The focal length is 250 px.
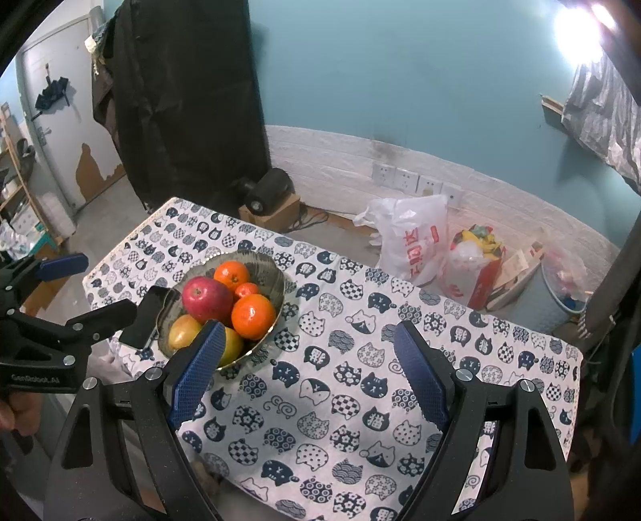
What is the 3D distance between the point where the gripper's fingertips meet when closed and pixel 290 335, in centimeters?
24.3

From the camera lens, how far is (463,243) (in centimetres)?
62.6

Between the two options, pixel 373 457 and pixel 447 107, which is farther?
pixel 447 107

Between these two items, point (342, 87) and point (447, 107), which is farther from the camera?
point (342, 87)

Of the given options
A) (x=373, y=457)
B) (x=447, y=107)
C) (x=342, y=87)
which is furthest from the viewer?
(x=342, y=87)

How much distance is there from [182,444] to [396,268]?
74.7cm

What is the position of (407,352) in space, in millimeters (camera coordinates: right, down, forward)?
(43, 41, 99)

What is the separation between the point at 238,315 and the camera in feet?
1.110

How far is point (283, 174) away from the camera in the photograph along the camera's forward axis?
1057 mm

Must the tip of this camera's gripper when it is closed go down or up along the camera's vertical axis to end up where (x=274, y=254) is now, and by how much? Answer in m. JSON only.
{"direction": "up", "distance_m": 0.047}

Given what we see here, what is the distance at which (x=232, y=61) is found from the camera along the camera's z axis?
65.7 centimetres

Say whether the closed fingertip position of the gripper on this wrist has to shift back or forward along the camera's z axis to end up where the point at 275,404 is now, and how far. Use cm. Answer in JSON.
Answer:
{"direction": "forward", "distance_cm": 16.6}

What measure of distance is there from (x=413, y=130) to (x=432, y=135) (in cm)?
6.4

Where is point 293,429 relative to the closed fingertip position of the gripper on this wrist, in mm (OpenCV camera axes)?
(-23, 191, 146)

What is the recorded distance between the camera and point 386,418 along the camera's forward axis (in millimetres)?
282

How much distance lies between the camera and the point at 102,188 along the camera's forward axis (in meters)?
1.873

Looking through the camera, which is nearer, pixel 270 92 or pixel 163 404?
pixel 163 404

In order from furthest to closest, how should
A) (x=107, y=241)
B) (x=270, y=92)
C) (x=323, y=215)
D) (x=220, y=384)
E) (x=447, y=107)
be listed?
(x=107, y=241) > (x=323, y=215) > (x=270, y=92) > (x=447, y=107) > (x=220, y=384)

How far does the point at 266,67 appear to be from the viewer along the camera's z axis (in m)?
0.744

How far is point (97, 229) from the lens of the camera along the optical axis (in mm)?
1452

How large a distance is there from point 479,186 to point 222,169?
36.30 inches

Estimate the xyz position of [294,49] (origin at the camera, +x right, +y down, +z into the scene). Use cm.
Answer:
(-5.5, -74.5, 64.2)

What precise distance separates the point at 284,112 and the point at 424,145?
556mm

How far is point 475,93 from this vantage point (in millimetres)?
453

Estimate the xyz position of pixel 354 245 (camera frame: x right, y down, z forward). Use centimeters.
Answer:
(18.7, -5.9, 101.7)

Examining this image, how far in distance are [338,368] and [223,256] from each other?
0.297 meters

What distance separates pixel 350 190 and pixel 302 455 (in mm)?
906
